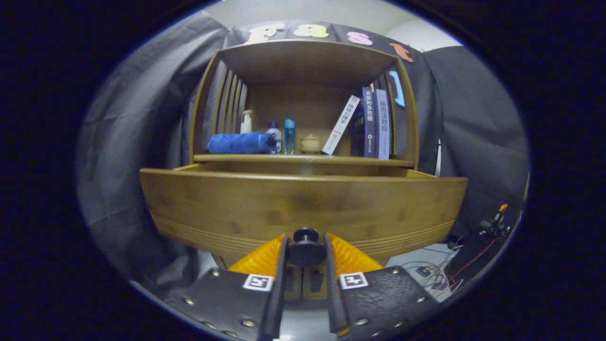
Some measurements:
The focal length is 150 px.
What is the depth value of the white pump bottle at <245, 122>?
Around 0.509 meters.
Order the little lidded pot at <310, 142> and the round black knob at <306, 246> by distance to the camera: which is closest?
The round black knob.
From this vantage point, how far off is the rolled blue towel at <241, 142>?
Around 0.337 meters.
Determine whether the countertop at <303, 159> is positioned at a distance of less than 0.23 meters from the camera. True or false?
False.
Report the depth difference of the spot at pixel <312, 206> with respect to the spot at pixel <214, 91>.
Around -0.442 meters.
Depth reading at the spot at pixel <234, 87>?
Around 0.424 meters.
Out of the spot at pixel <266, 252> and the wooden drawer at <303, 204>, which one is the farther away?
The wooden drawer at <303, 204>.
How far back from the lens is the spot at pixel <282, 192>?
Around 0.143 meters.
